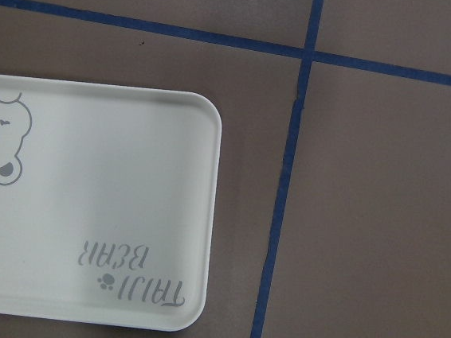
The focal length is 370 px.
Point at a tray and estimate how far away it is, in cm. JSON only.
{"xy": [86, 180], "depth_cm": 35.4}
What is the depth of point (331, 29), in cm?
35.6
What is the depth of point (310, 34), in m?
0.356
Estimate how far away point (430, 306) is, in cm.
35.2
